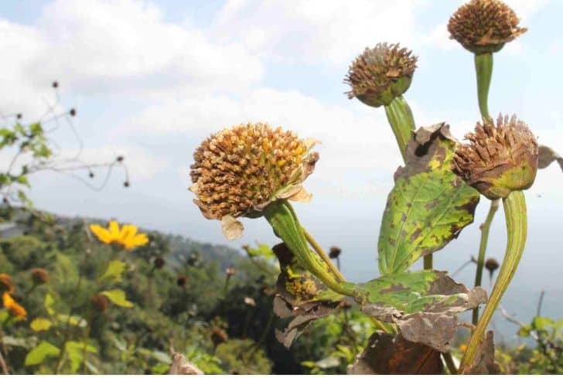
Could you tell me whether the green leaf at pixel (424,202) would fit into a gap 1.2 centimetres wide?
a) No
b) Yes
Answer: a) No
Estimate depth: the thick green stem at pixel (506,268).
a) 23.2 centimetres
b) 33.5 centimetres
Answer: a) 23.2 centimetres
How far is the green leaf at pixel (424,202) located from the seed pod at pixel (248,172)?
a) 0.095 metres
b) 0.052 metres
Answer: b) 0.052 metres
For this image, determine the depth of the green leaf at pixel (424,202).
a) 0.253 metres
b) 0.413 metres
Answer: a) 0.253 metres
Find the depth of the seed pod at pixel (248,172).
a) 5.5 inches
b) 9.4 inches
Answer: b) 9.4 inches
